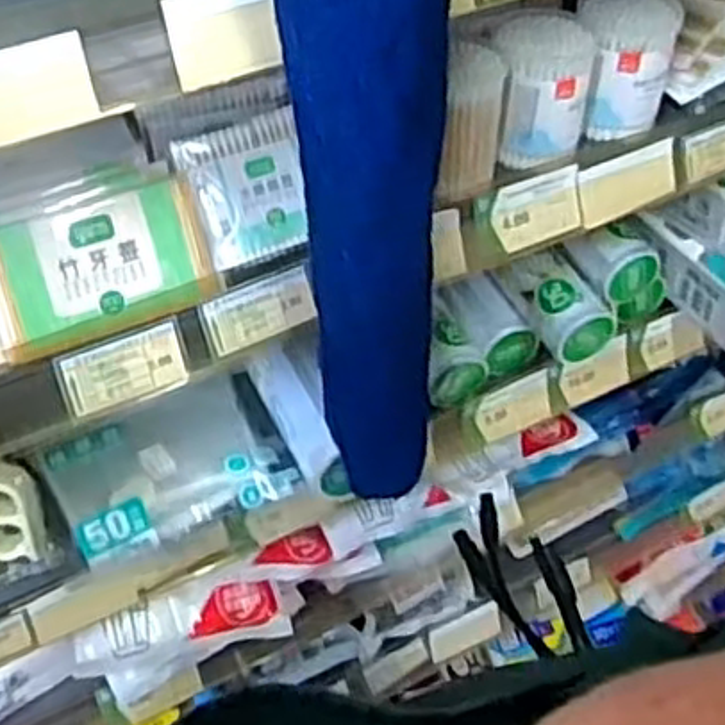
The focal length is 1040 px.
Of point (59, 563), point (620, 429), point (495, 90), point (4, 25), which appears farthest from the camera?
point (620, 429)

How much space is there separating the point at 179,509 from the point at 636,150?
0.346 m

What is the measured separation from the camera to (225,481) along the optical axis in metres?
0.635

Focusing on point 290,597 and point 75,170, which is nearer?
point 75,170

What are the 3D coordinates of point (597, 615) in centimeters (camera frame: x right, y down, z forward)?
(23.9, 25.4, 112.1)

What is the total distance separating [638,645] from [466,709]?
0.053 metres

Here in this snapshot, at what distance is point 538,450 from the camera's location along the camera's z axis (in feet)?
2.530

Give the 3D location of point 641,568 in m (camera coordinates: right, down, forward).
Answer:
(0.292, 0.211, 1.144)

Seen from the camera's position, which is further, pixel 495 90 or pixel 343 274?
pixel 495 90

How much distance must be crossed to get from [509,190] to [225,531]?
26.9cm

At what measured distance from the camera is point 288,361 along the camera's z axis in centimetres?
64.6

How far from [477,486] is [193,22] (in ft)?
1.434

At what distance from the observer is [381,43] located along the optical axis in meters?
0.386

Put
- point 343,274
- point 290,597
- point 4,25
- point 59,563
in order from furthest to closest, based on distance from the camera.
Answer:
point 290,597, point 59,563, point 343,274, point 4,25

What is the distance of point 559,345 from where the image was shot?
675 mm

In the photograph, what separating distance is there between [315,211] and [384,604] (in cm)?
52.6

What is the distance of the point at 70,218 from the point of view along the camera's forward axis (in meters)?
0.492

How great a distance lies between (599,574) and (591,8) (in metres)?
0.710

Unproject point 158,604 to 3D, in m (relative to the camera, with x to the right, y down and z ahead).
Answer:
(-0.129, 0.149, 0.670)

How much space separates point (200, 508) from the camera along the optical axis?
2.061ft

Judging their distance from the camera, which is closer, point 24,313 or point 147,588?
point 24,313

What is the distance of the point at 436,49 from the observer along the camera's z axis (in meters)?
0.410

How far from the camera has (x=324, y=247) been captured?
0.473 meters
